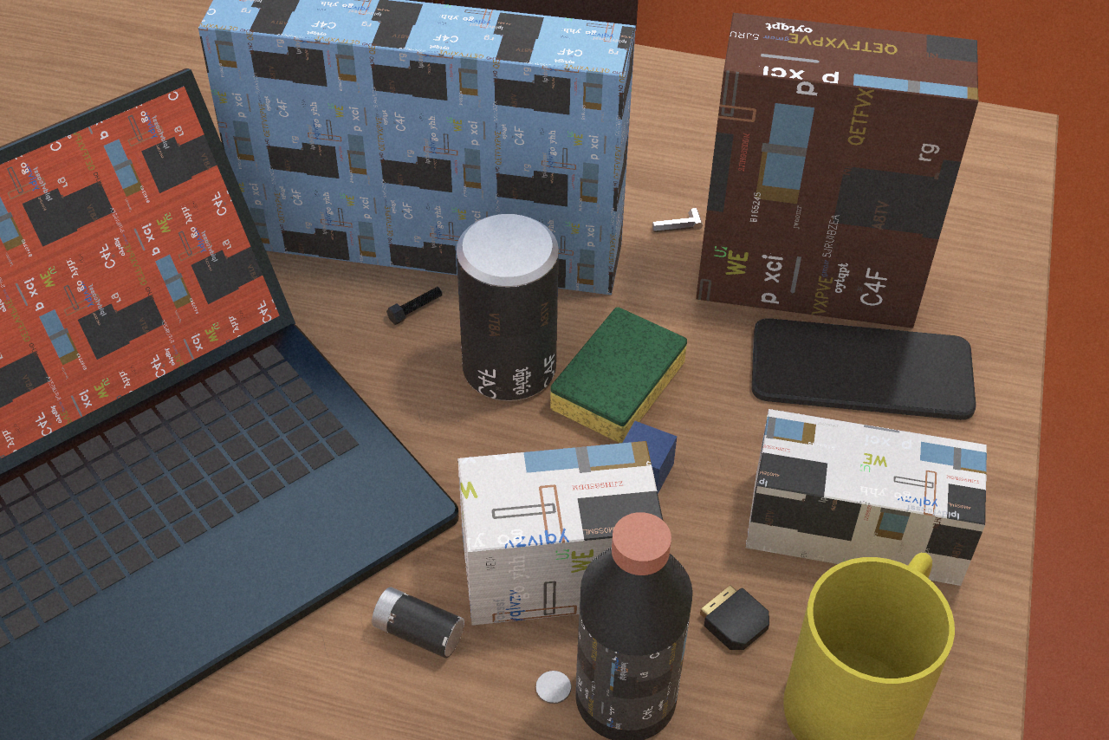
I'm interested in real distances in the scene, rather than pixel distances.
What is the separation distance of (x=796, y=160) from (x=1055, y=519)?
1.092 m

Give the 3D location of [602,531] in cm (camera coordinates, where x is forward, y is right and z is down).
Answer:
(86.5, 2.8, 9.4)

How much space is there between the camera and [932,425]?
3.361 feet

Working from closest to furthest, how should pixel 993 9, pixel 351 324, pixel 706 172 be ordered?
pixel 351 324
pixel 706 172
pixel 993 9

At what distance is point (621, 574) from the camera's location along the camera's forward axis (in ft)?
2.522

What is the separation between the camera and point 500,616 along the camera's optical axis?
2.993 ft

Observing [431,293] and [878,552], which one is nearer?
[878,552]

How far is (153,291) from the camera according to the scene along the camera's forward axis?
1.003 meters

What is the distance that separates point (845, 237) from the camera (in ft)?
3.373

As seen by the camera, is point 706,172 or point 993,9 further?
point 993,9

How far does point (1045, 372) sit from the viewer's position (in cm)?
207.1

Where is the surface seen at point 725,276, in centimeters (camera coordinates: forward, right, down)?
(107.6, 12.3, -6.7)

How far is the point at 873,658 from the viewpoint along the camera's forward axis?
2.955ft

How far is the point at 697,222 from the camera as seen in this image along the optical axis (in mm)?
1143

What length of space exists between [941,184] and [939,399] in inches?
5.97

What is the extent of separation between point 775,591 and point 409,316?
13.25 inches

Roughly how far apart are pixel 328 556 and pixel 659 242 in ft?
1.214
